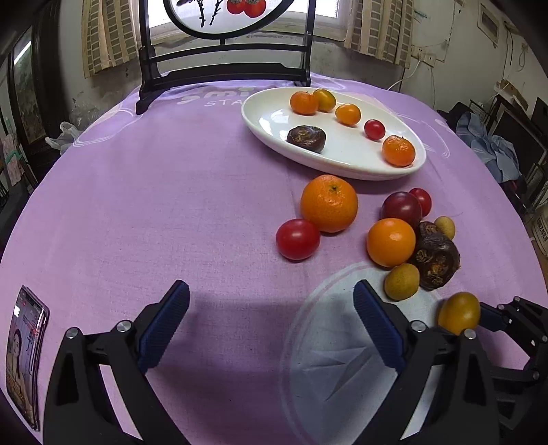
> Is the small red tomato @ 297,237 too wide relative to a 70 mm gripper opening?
No.
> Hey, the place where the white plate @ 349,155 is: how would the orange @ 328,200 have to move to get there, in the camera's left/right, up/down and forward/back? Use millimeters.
Right: 52 mm, up: 65 mm and forward: 84 mm.
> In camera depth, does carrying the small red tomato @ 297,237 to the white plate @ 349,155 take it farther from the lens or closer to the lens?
Farther.
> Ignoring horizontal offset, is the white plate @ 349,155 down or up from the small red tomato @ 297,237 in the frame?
Up.
